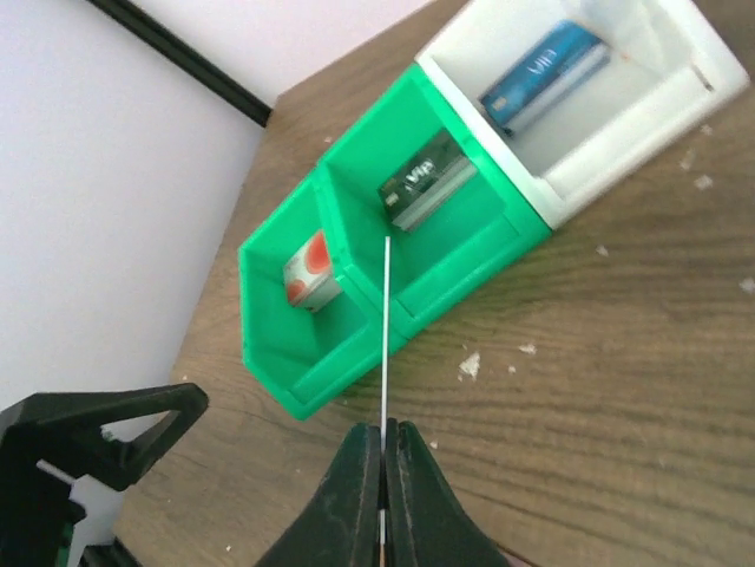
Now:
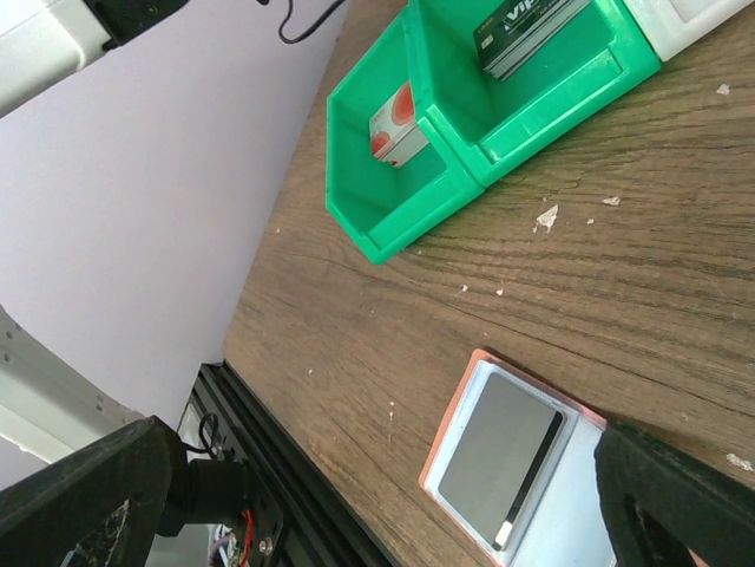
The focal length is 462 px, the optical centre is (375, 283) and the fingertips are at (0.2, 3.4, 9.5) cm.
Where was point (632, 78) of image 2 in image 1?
[528, 242]
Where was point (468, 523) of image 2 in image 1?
out of view
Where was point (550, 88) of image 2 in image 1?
[457, 246]
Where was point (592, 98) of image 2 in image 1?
[496, 259]
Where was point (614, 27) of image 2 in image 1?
[504, 199]
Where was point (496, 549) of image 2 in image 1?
out of view
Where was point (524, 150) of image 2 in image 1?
[441, 304]
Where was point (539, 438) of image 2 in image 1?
out of view
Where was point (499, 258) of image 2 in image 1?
[428, 407]
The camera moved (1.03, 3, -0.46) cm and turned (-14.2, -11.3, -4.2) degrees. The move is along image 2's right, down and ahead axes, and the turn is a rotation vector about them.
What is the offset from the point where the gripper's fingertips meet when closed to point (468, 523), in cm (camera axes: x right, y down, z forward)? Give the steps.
Match in image 1: out of view, so can't triangulate
Depth: about 27.1 cm
Right of the camera: about 5.6 cm
Down from the camera: about 14.2 cm
Offset = (right, down, depth) - fingertips = (5.6, 14.2, 27.1) - (0.2, 3.4, 9.5) = (5.4, 10.8, 17.6) cm
Would closing now pinch that exact spot? no
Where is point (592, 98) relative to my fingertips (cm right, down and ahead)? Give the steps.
Match in image 1: (496, 259)
Lens distortion: small
Corrected for the turn = (496, 259) rotated by (14.2, 11.3, 4.2) degrees = (615, 147)
Shift in y = 147 - 98 = 49 px
Pixels from centre = 147 - 283 = -136 px
Depth = (focal length * move down - pixels from centre * move ahead) / shift = (462 * 3 - (-136) * (-0.46)) / 49 = (1386 - 62.56) / 49 = 1323.44 / 49 = 27.0 cm
Right of the camera: about 12.9 cm
Down from the camera: about -11.0 cm
Offset = (right, down, depth) - fingertips = (12.9, -11.0, 27.0) - (0.2, 3.4, 9.5) = (12.7, -14.4, 17.5) cm
Would closing now pinch that exact spot? no
